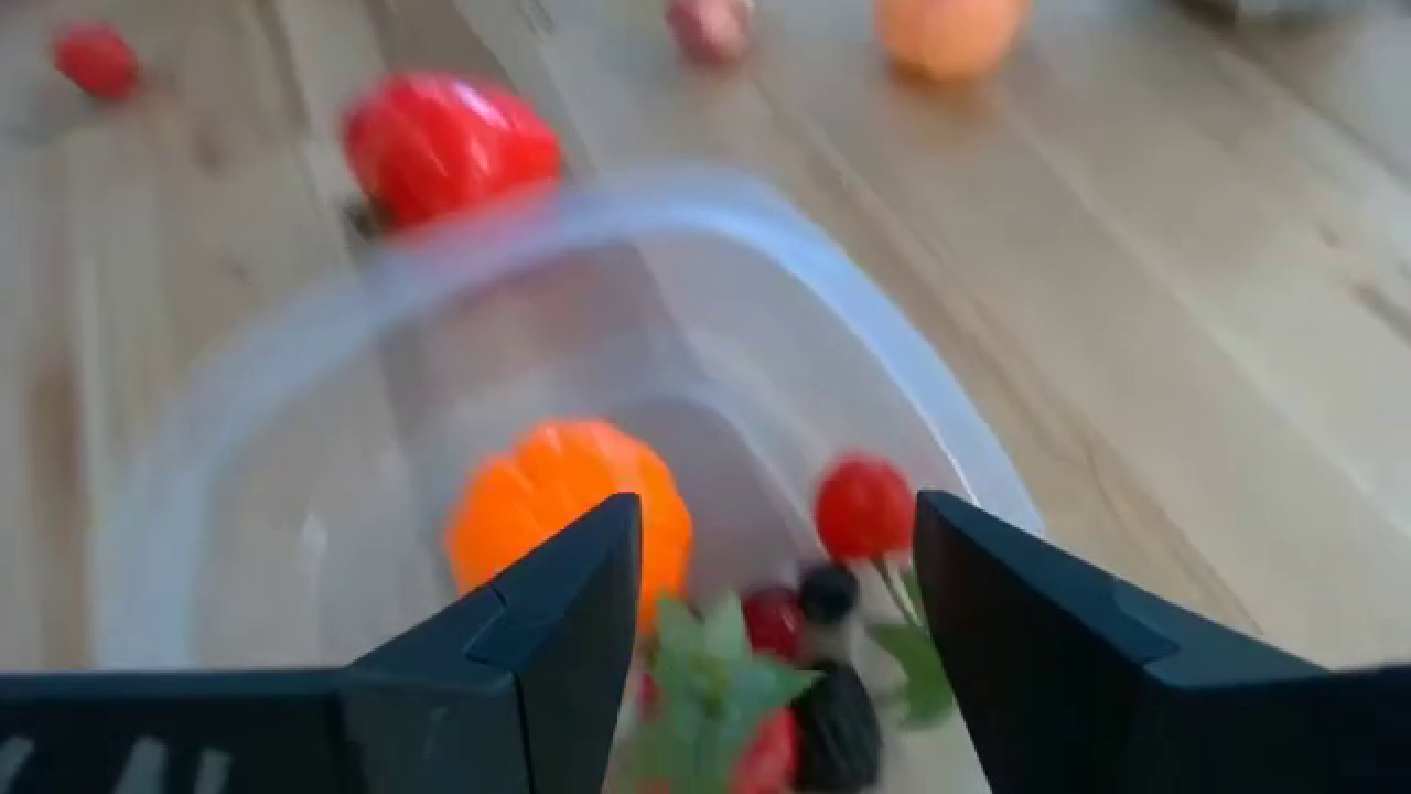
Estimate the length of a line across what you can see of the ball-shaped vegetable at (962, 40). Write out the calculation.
Actual span ≈ 4.5 cm
Endpoints: (882, 40), (1013, 40)
Span in the image = 1013 − 882 = 131 px
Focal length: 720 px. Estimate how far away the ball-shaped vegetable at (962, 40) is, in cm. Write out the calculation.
Distance = focal length × actual span ÷ span in the image = 720 × 4.5 ÷ 131 = 24.7 cm
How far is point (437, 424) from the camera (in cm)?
20.3
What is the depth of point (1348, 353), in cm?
20.1
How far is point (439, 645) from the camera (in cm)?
6.3
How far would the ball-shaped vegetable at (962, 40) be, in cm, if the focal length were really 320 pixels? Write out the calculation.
Distance = focal length × actual span ÷ span in the image = 320 × 4.5 ÷ 131 = 11.0 cm
